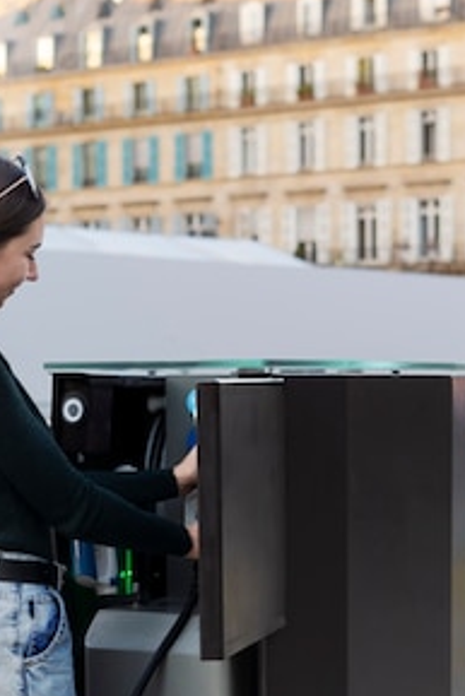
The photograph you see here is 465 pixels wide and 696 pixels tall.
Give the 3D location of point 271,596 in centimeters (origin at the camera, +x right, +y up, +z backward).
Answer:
(6, -41, -368)

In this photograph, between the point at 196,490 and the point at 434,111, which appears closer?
the point at 196,490

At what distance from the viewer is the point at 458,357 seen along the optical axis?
122 feet

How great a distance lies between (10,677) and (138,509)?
0.33 metres

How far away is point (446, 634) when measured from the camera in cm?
417

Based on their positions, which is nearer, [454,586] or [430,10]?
[454,586]

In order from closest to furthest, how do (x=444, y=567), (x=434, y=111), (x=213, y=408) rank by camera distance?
(x=213, y=408), (x=444, y=567), (x=434, y=111)

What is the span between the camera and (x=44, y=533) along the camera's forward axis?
3.53m

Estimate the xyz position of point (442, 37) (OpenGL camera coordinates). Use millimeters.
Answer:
(7404, 10955, -79742)

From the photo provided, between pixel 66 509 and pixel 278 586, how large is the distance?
46cm

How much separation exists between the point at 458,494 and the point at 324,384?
0.57 m

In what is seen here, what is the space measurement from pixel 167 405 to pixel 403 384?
423 mm

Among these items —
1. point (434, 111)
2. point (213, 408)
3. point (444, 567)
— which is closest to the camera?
point (213, 408)

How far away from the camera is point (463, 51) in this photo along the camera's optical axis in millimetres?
79200

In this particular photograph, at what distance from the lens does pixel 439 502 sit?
13.5 ft

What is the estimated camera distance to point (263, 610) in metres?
3.65

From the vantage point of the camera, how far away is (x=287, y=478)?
147 inches

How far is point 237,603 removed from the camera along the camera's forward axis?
3.53 metres

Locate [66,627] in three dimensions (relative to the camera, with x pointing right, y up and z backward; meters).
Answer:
(-0.26, -0.44, -3.55)

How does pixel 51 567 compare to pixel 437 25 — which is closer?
pixel 51 567

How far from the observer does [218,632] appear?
11.3 feet

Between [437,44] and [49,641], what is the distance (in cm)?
7742

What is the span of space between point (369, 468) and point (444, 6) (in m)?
77.5
